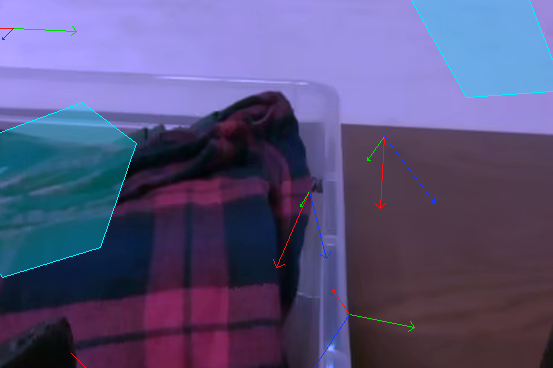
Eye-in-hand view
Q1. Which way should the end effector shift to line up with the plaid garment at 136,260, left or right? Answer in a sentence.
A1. I'd say left.

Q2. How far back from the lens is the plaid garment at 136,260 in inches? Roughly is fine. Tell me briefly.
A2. About 7in.

